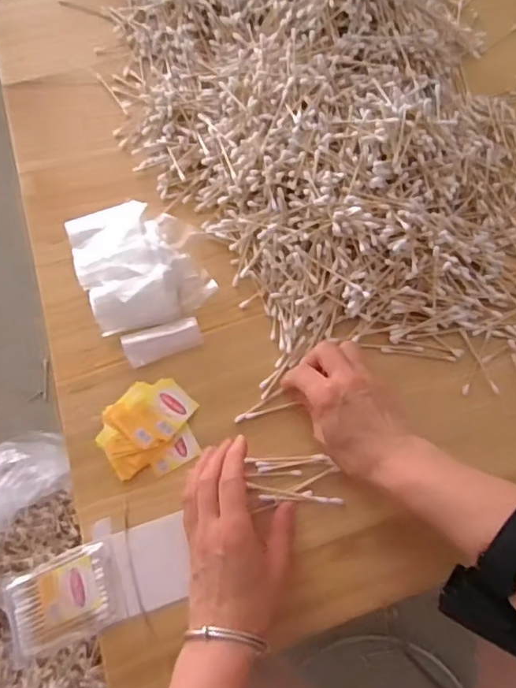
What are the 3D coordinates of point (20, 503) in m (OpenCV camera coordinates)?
(-0.316, 0.211, 0.799)

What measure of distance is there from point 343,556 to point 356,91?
41.8 cm

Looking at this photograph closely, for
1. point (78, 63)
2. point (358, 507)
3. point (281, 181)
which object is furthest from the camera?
point (78, 63)

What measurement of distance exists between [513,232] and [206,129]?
318mm

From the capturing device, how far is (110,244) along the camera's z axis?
50.3 cm

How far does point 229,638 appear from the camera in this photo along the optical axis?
383 millimetres

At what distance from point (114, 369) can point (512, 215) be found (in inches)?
16.03

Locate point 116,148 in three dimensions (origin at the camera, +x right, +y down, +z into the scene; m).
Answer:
(-0.143, -0.205, 0.569)

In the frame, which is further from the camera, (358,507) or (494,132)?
(494,132)

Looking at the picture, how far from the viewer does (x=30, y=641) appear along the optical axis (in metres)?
0.44

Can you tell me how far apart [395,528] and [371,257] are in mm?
227

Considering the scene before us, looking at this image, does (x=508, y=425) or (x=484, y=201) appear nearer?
(x=508, y=425)

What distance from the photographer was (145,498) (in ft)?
1.53

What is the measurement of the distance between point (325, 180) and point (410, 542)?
1.002 ft

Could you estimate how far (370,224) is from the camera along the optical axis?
0.46m

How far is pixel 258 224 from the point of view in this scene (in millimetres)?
507

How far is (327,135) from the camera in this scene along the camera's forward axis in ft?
1.59

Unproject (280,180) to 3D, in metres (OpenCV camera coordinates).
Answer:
(0.024, -0.154, 0.496)

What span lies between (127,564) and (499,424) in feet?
1.06

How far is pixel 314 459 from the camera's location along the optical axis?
18.16 inches

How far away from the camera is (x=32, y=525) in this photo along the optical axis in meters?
0.81

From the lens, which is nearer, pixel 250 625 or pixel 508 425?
pixel 250 625

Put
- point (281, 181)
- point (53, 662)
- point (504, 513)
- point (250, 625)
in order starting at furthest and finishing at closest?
1. point (53, 662)
2. point (281, 181)
3. point (250, 625)
4. point (504, 513)
